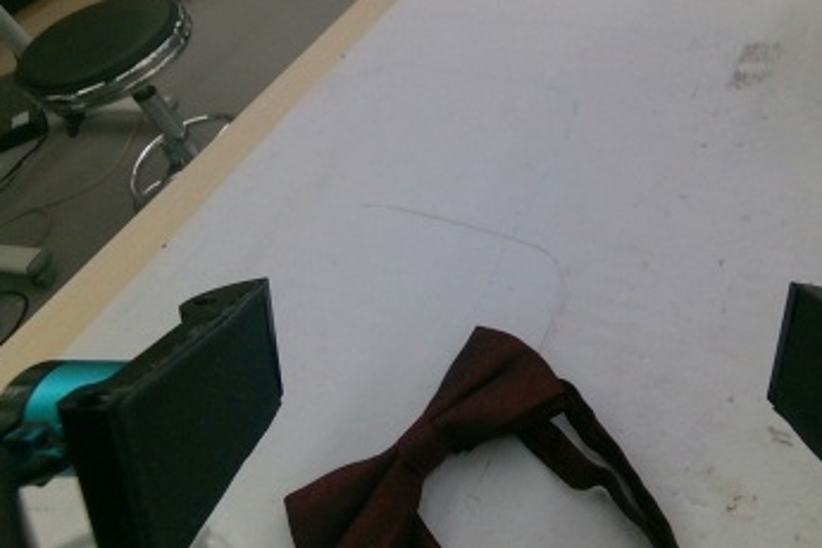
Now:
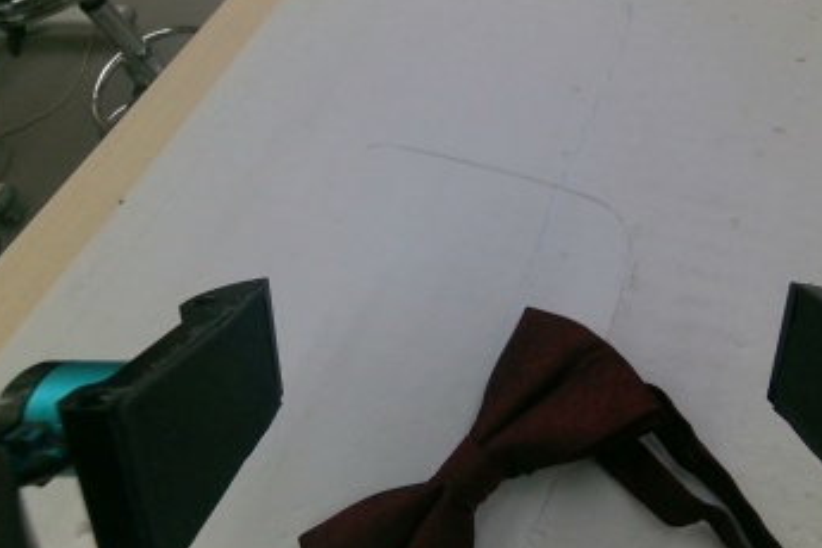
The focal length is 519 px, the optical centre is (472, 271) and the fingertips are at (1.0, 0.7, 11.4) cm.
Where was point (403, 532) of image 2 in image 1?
[365, 487]
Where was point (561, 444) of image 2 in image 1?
[489, 419]
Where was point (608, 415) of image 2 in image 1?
[526, 397]
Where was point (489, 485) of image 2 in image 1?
[436, 457]
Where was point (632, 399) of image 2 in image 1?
[545, 386]
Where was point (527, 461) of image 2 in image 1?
[466, 438]
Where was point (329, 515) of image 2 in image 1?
[309, 481]
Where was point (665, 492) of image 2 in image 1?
[572, 462]
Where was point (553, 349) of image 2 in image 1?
[492, 353]
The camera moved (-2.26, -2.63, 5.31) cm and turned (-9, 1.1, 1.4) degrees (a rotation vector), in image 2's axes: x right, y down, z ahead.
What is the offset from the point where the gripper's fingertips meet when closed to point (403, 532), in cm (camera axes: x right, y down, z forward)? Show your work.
In image 1: (365, 487)
Lens distortion: small
With the camera's turn undone = (365, 487) rotated by (9, -1.1, -1.4) degrees = (364, 400)
Shift in y = 400 − 532 = -132 px
Pixels from centre = 400 − 271 = 129 px
Depth = (focal length × move down − pixels from centre × move ahead) ÷ shift = (519 × (-2.63) − 129 × 5.31) ÷ (-132) = (-1364.97 − 684.99) ÷ (-132) = -2049.96 ÷ (-132) = 15.5 cm
Right of the camera = (x − centre x) × depth ÷ focal length = (403 − 472) × 15.5 ÷ 519 = -2.1 cm
Down from the camera = (y − centre y) × depth ÷ focal length = (532 − 271) × 15.5 ÷ 519 = 7.8 cm
From the fingertips = (right, down, depth) − fingertips = (-2.1, 7.8, 15.5) − (1.0, 0.7, 11.4) = (-3.1, 7.1, 4.1) cm
Between the fingers? no
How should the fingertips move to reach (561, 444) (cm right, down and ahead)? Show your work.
In image 1: (489, 419)
Lens distortion: small
With the camera's turn undone = (489, 419) rotated by (9, -1.1, -1.4) degrees = (481, 334)
Shift in y = 334 − 444 = -110 px
Pixels from centre = 334 − 271 = 63 px
Depth = (focal length × move down − pixels from centre × move ahead) ÷ shift = (519 × (-2.63) − 63 × 5.31) ÷ (-110) = (-1364.97 − 334.53) ÷ (-110) = -1699.5 ÷ (-110) = 15.4 cm
Right of the camera = (x − centre x) × depth ÷ focal length = (561 − 472) × 15.4 ÷ 519 = 2.6 cm
Down from the camera = (y − centre y) × depth ÷ focal length = (444 − 271) × 15.4 ÷ 519 = 5.1 cm
From the fingertips = (right, down, depth) − fingertips = (2.6, 5.1, 15.4) − (1.0, 0.7, 11.4) = (1.6, 4.4, 4.0) cm
Between the fingers? no
